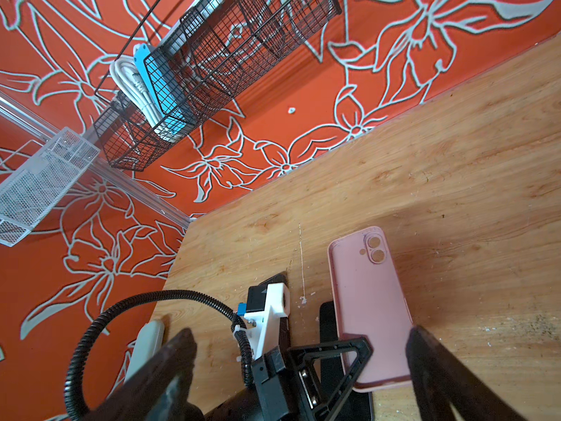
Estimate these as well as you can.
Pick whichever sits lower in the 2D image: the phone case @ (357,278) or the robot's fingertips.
The robot's fingertips

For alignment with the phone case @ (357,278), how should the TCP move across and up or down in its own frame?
Right 4.9 centimetres, then down 6.5 centimetres

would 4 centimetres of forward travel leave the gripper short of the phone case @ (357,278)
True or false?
True

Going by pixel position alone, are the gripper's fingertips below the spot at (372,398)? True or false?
False

